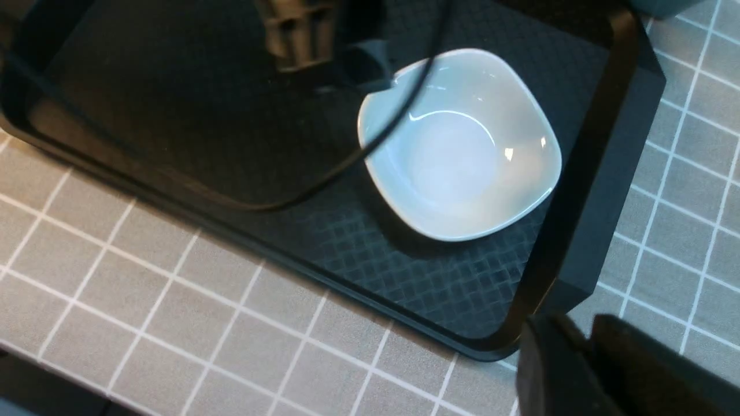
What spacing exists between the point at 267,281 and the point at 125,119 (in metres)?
0.15

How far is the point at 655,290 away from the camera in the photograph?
37.3cm

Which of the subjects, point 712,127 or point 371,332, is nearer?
point 371,332

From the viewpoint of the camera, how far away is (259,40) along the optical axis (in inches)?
15.33

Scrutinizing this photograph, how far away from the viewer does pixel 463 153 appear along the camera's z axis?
376 millimetres

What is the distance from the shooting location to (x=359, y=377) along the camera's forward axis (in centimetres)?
34.0

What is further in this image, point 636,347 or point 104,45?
point 104,45

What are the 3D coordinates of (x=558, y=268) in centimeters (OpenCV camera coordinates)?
(11.5, 3.3, 34.0)

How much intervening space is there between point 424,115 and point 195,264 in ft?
0.62

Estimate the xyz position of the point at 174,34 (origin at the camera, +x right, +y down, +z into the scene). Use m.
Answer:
(-0.150, -0.134, 0.385)

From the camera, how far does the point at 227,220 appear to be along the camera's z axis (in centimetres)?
35.7

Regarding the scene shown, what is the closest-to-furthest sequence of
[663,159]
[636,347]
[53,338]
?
[636,347]
[53,338]
[663,159]

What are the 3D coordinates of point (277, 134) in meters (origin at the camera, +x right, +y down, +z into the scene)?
(-0.073, -0.059, 0.373)

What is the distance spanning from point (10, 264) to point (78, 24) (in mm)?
176

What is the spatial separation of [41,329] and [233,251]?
0.13m

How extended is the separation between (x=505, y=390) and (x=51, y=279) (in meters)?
0.30

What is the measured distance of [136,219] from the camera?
1.155ft

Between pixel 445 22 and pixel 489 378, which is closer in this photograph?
pixel 489 378

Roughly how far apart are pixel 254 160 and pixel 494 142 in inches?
6.77

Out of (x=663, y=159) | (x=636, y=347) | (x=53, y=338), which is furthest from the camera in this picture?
(x=663, y=159)

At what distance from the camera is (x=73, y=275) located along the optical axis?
1.117 ft

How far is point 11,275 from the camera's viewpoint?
337 mm

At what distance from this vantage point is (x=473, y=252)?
36.5 centimetres
